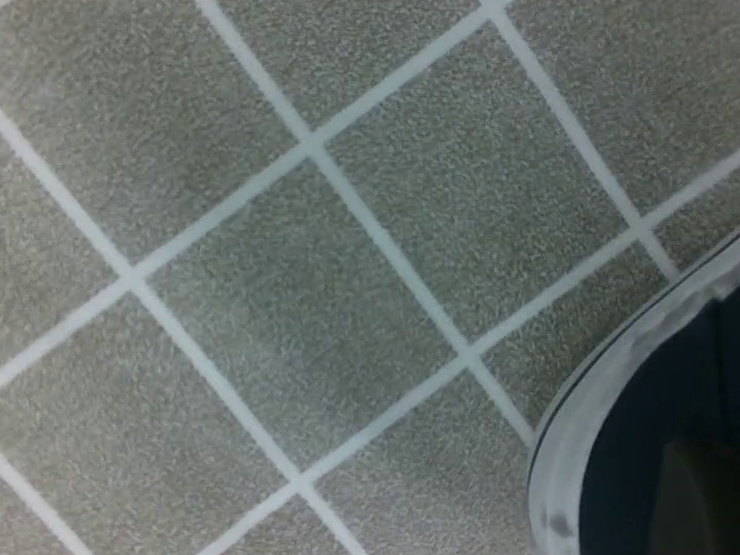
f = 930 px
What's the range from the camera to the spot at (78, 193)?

approx. 164 millimetres

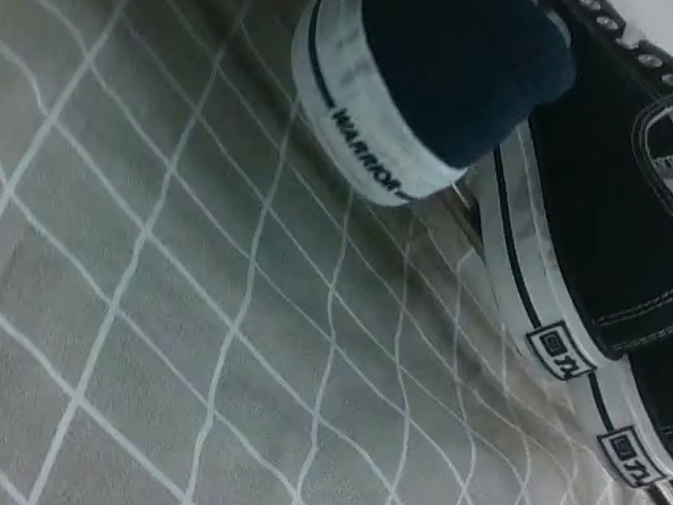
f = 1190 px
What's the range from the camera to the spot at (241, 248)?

approx. 451 millimetres

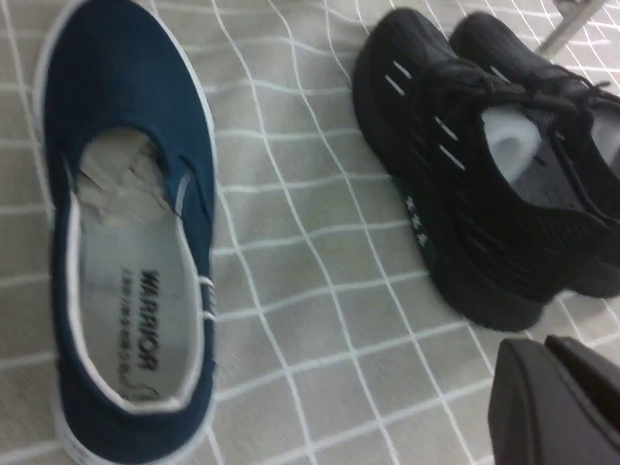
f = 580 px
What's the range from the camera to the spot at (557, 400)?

approx. 93 millimetres

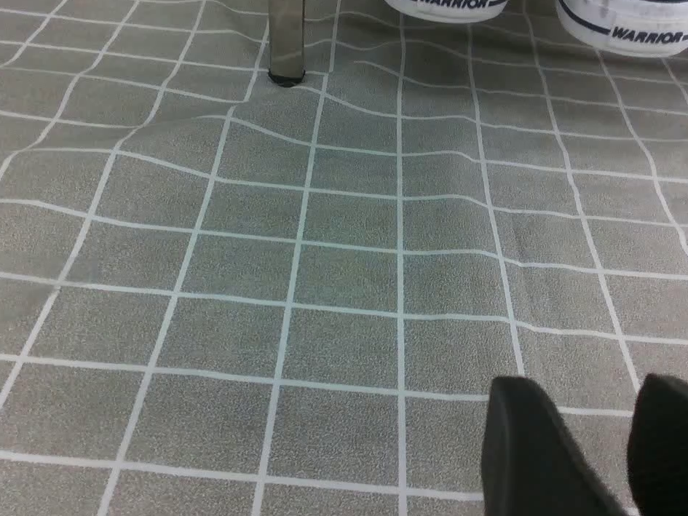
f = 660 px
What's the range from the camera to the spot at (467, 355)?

approx. 269 millimetres

